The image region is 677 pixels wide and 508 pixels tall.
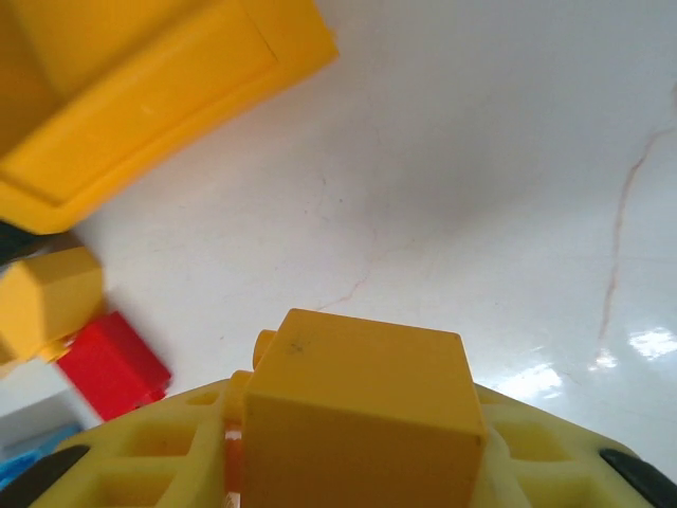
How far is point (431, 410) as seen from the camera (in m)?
0.061

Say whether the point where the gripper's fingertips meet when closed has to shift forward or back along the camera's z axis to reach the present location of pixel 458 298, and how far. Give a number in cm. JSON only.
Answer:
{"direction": "forward", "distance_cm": 5.2}

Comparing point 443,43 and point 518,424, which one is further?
point 443,43

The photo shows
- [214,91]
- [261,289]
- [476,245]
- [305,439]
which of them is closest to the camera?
[305,439]

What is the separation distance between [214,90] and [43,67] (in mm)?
95

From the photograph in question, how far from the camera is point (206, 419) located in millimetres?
72

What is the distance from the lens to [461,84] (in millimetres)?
133

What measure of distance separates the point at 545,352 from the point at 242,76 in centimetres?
13.2

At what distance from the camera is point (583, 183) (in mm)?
130

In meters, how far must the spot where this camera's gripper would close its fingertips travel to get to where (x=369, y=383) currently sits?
0.031

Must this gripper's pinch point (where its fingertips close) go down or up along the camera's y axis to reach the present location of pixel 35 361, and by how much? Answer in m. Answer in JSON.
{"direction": "down", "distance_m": 0.019}

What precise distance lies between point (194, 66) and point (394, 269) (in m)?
0.090

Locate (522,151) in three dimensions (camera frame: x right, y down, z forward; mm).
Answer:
(59, -33, 132)

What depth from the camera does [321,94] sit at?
5.66 inches

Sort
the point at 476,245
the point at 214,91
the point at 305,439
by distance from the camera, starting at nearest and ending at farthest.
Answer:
the point at 305,439
the point at 214,91
the point at 476,245

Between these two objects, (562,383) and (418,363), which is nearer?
(418,363)

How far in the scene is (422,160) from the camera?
140mm

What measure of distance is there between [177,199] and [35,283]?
0.059 meters

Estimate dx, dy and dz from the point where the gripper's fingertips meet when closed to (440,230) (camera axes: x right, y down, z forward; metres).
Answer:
(0.034, -0.042, 0.049)

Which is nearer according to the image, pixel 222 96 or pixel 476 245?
pixel 222 96

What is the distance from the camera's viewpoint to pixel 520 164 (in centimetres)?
13.3

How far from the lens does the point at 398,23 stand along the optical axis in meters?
0.134

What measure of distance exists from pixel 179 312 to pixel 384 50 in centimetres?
13.0

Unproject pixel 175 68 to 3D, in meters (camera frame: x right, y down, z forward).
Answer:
(-0.043, -0.050, 0.111)

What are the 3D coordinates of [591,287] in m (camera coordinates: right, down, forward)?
(0.083, 0.011, 0.135)

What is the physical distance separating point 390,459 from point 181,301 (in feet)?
0.444

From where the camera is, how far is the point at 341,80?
141mm
